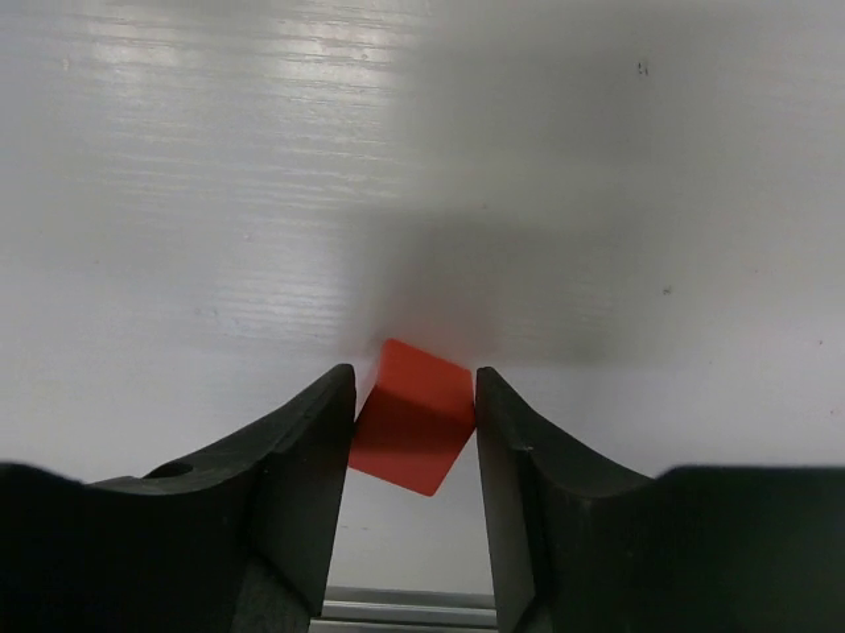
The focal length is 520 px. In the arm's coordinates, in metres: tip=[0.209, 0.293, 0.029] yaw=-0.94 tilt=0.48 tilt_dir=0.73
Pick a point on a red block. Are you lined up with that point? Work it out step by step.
Red block: at (417, 414)
Going straight down, the gripper lands at: (413, 379)
Offset right in the image ≈ 0.003 m
Offset up in the image ≈ -0.005 m
Image right, in the arm's axes = (cos(yaw), sin(yaw)) = (cos(-0.94), sin(-0.94)) = (0.590, -0.808)
Image up, in the arm's axes = (-sin(yaw), cos(yaw)) = (0.808, 0.590)
Move = offset right × image right + offset up × image up = 0.003 × (0.590, -0.808) + (-0.005) × (0.808, 0.590) = (-0.002, -0.005) m
Target = tip + move = (0.209, 0.293) + (-0.002, -0.005) = (0.207, 0.288) m
Distance to move = √((-0.002)² + (-0.005)²) = 0.005 m
Lined up (within 0.02 m)? 0.005 < 0.02, so yes
